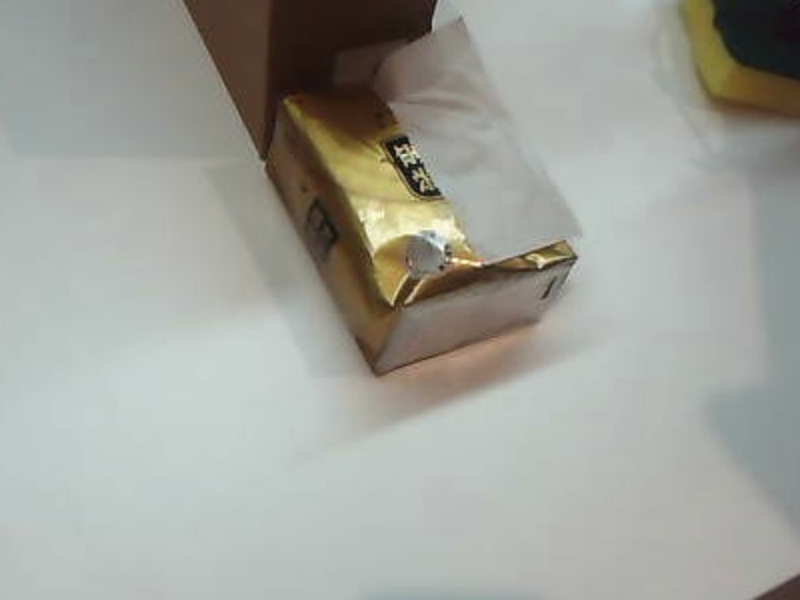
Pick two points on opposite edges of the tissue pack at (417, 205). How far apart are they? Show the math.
Actual size ≈ 13.8 cm
Endpoints: (356, 89), (486, 337)
Size in pixels = √((486 − 356)² + (337 − 89)²) = 280 px
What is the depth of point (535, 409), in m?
0.445
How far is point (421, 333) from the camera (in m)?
0.423
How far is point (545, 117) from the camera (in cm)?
54.9
